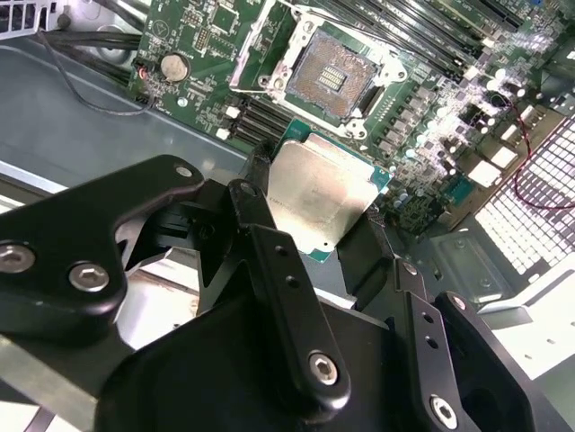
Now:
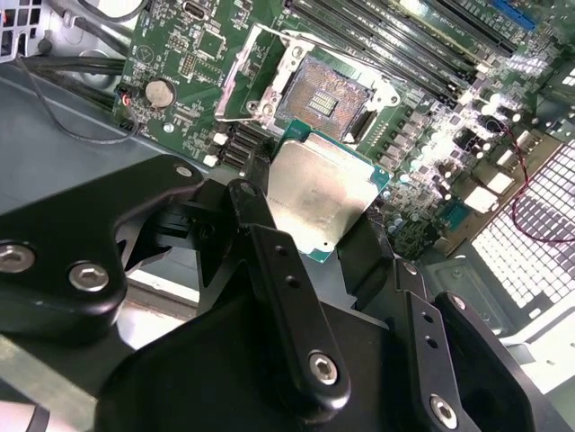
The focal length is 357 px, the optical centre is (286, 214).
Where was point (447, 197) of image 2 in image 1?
[452, 172]
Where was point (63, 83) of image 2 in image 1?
[81, 58]
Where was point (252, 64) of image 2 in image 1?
[263, 39]
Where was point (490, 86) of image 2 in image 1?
[496, 62]
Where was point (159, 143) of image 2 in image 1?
[173, 117]
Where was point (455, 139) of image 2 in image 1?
[461, 115]
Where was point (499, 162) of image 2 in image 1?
[503, 137]
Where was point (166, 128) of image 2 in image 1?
[180, 102]
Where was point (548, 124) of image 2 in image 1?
[552, 99]
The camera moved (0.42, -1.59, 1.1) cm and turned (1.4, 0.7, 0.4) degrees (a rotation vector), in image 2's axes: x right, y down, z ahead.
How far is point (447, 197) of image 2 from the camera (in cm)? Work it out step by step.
Same point in image 1: (452, 172)
Lens distortion: small
Without the rotation = (452, 172) rotated by (-1.4, -0.7, -0.4) degrees = (446, 180)
Parallax in y = 180 − 197 = -17 px
Pixels from centre = 180 − 214 = -34 px
Depth = (focal length × move down − pixels from centre × move ahead) ÷ parallax = (357 × (-1.59) − (-34) × 1.1) ÷ (-17) = (-567.63 − (-37.4)) ÷ (-17) = -530.23 ÷ (-17) = 31.2 cm
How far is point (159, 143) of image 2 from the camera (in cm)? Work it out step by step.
Same point in image 1: (173, 117)
Lens distortion: small
Without the rotation = (173, 117) rotated by (-1.4, -0.7, -0.4) degrees = (168, 127)
Parallax in y = 127 − 143 = -16 px
Pixels from centre = 127 − 214 = -87 px
Depth = (focal length × move down − pixels from centre × move ahead) ÷ parallax = (357 × (-1.59) − (-87) × 1.1) ÷ (-16) = (-567.63 − (-95.7)) ÷ (-16) = -471.93 ÷ (-16) = 29.5 cm
